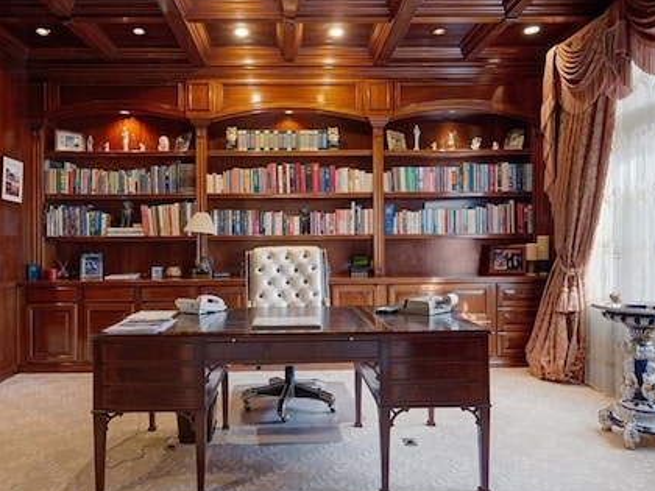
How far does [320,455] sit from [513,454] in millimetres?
1047

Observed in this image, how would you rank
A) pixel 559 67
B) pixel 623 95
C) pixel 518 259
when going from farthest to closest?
pixel 518 259 → pixel 559 67 → pixel 623 95

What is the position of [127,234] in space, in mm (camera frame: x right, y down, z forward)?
(-1927, -104, 4555)

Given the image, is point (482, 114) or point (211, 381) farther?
point (482, 114)

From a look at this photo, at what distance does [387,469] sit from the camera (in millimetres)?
2225

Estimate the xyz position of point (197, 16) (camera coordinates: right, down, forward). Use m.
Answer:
(-0.99, -1.74, 3.63)

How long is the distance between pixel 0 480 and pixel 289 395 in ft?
5.55

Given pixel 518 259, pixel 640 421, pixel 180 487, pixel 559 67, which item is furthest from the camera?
pixel 518 259

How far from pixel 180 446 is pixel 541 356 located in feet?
10.0

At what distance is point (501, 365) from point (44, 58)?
5086 millimetres

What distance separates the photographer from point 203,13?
3.62 meters

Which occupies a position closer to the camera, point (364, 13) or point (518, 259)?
point (364, 13)

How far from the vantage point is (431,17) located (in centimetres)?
377

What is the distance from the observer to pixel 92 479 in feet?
7.68

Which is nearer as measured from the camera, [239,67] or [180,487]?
[180,487]

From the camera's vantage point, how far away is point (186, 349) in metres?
2.13

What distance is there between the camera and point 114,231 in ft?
14.9

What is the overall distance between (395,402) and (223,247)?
10.2 ft

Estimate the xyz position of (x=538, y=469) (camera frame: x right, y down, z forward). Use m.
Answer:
(1.05, 1.13, 2.53)

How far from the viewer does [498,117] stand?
16.8 feet

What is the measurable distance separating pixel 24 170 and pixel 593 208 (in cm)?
492

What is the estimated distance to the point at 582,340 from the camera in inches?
162

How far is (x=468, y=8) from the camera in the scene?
370cm
